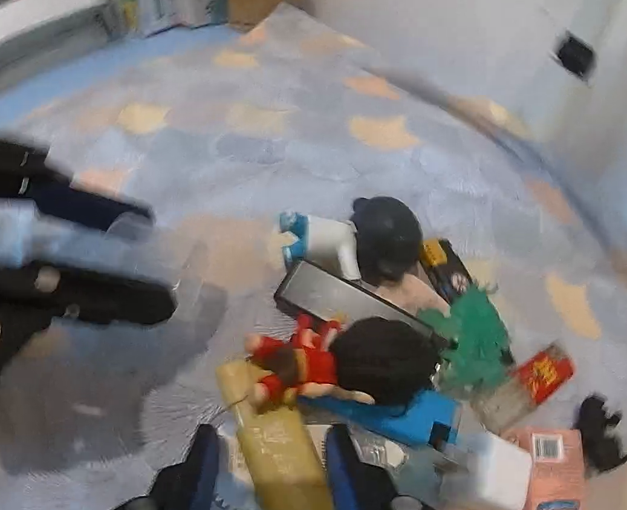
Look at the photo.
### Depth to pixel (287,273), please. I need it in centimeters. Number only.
17.0

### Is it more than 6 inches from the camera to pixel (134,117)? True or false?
true

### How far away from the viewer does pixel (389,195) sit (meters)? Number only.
0.237

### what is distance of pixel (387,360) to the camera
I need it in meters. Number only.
0.124

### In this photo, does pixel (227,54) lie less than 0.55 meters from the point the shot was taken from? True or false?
true

